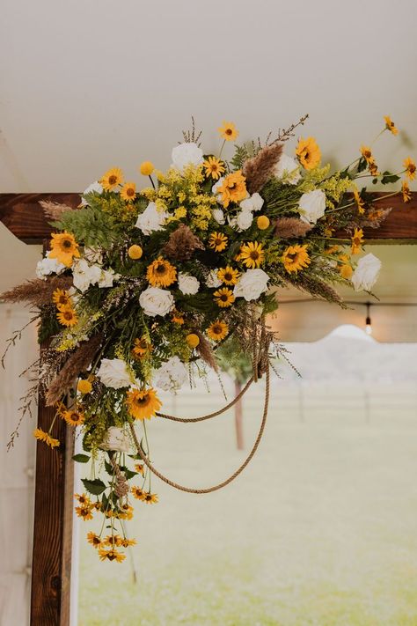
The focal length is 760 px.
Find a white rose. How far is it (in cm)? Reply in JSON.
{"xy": [366, 272], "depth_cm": 161.6}
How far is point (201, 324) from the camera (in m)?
1.71
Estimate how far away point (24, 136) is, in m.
1.98
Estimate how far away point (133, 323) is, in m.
1.64
